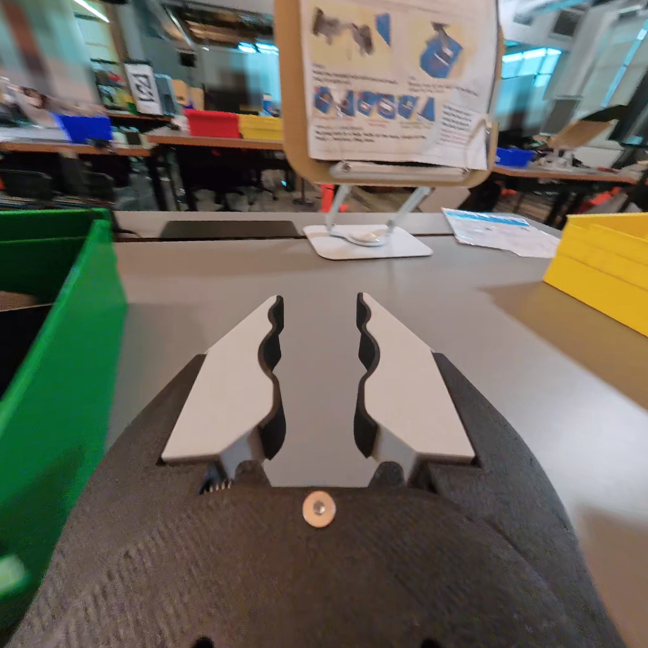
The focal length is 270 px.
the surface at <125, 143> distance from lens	1.436 metres
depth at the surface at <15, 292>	0.252 metres
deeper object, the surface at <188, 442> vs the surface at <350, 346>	the surface at <350, 346>
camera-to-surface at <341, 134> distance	0.356 metres
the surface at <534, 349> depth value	0.311 metres
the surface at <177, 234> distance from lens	0.499 metres
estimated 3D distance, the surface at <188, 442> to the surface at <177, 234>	0.530 metres
